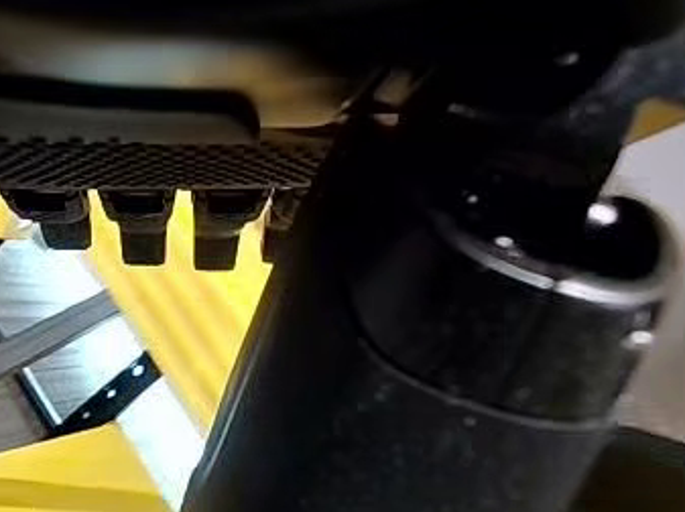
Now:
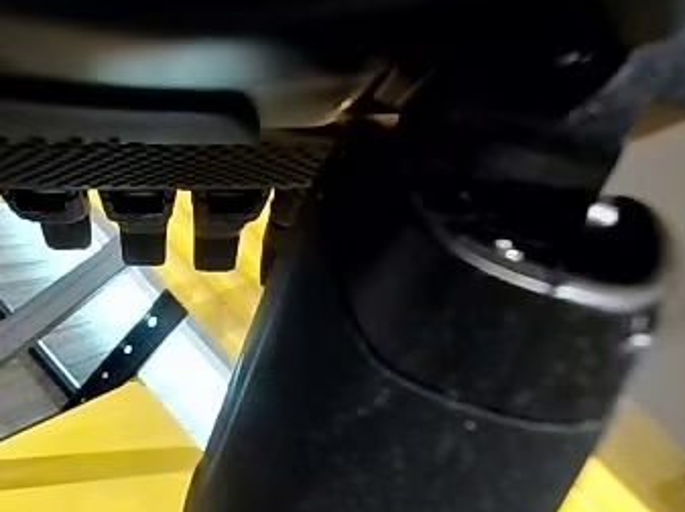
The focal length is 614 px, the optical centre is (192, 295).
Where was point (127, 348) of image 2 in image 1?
[110, 392]
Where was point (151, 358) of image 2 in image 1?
[131, 405]
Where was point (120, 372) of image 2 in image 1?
[101, 414]
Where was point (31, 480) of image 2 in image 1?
out of view
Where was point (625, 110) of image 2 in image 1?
on the gripper
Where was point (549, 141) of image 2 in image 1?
on the gripper
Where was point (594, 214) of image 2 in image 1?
on the gripper
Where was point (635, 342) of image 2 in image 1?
on the gripper
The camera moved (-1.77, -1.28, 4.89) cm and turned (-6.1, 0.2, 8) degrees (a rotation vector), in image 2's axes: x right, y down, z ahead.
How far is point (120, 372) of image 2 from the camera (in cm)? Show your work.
In image 1: (101, 414)
Lens distortion: small
Corrected for the turn = (101, 414) rotated by (6.1, -0.2, -8) degrees = (113, 359)
Parallax in y = 359 − 372 = -13 px
Pixels from centre = 359 − 295 = 64 px
Depth = (focal length × move down − pixels from centre × move ahead) ÷ parallax = (614 × (-1.28) − 64 × 4.89) ÷ (-13) = (-785.92 − 312.96) ÷ (-13) = -1098.88 ÷ (-13) = 84.5 cm
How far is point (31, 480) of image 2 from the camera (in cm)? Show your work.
In image 1: out of view, so can't triangulate
Depth by eye ≈ 59.1 cm
